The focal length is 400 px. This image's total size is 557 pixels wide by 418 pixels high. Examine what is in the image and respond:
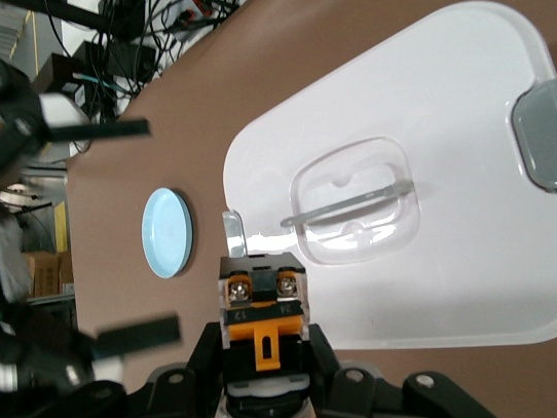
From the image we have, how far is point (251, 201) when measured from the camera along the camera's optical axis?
1.391ft

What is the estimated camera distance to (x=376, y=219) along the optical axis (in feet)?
1.032

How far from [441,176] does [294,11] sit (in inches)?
16.38

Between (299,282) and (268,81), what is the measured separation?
0.535m

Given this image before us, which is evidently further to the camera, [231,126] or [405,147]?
[231,126]

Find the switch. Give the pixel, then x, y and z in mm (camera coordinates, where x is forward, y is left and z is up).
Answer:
(262, 310), at (130, 5, -33)

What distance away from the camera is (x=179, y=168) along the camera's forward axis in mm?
811

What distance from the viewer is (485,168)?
0.254m

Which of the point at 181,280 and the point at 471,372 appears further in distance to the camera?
the point at 181,280

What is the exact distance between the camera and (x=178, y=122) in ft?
2.664

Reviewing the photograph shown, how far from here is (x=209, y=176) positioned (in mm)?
737

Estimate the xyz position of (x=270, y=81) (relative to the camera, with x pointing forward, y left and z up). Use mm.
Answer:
(617, 12, 200)

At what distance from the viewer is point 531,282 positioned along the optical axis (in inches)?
9.31

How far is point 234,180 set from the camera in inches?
17.47

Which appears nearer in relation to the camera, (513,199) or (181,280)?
(513,199)

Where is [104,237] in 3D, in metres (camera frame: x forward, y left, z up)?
(1.094, 0.472, -0.078)

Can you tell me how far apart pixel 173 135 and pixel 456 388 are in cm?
79.6

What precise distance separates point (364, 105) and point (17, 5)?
3.066 ft
